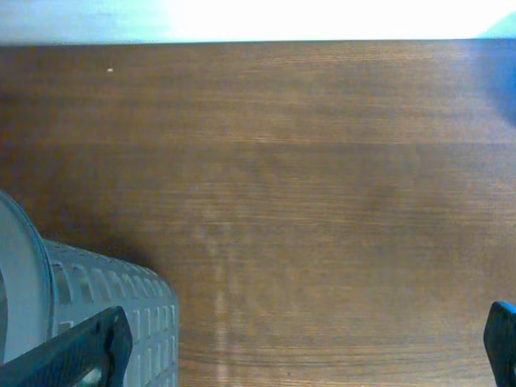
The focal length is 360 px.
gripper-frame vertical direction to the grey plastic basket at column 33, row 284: down
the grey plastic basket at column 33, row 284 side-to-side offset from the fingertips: left by 12.8 centimeters
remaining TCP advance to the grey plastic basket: 6.1 centimeters
